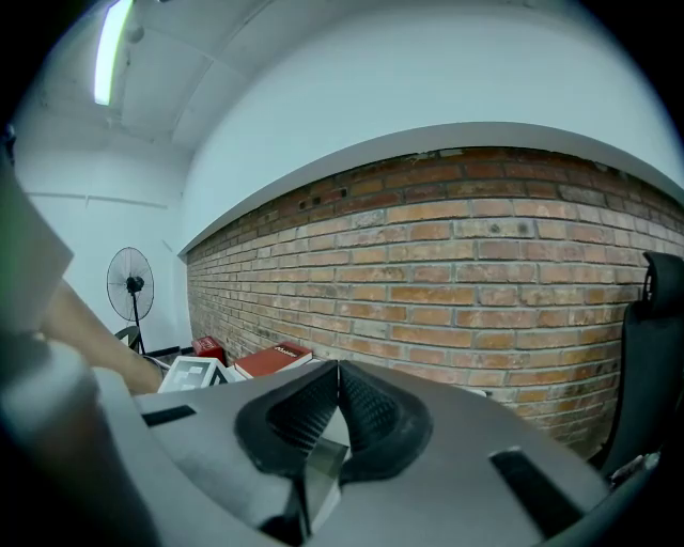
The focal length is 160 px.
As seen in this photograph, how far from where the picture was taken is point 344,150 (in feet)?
1.216

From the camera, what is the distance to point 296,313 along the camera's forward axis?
0.627 metres

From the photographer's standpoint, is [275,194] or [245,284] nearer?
[275,194]

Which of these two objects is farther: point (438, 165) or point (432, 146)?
point (438, 165)

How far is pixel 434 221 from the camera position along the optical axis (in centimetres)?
39.0

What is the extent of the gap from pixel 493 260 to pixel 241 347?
4.146 ft

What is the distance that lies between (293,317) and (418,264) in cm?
50.7

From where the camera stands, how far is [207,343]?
101.9 centimetres

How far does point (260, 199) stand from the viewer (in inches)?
24.39

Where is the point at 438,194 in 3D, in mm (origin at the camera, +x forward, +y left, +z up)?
(380, -262, 219)

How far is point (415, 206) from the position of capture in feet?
1.356

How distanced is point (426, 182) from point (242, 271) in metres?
0.966

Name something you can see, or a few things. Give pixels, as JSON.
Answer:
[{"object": "ceiling light strip", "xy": [109, 48]}, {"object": "standing fan", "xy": [130, 286]}]

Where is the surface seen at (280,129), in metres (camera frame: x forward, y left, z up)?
(0.495, 0.251, 0.583)

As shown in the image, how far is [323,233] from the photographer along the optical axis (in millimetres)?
564

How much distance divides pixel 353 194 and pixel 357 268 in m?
0.248

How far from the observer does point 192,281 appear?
1477 mm

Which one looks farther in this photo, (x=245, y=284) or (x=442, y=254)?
(x=245, y=284)
